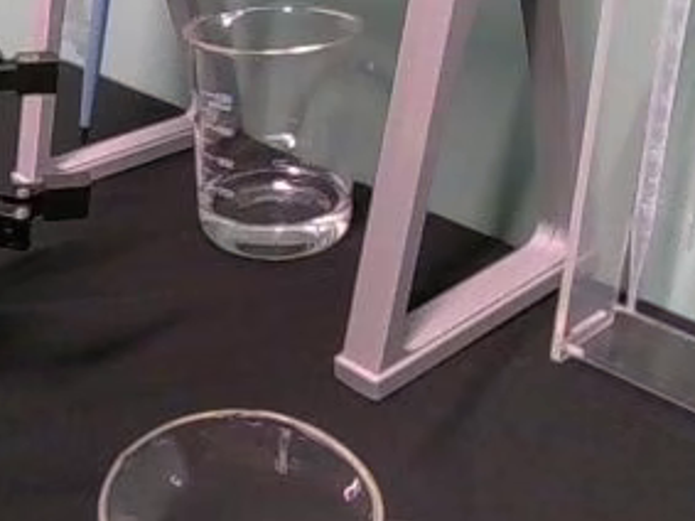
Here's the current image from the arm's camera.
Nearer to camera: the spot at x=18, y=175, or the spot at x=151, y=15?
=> The spot at x=18, y=175.
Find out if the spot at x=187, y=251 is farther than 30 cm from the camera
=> Yep.
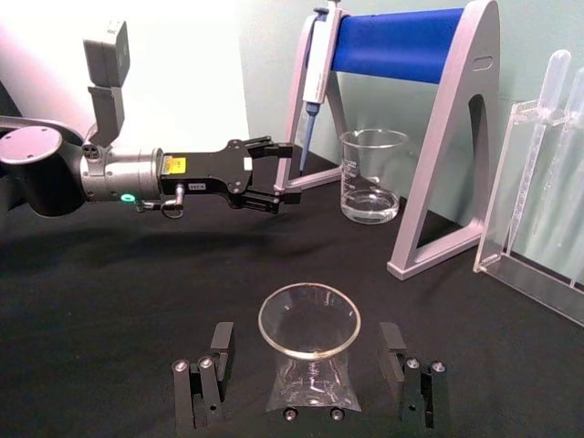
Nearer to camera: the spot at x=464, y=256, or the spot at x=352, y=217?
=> The spot at x=464, y=256.
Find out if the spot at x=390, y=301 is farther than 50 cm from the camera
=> Nope.
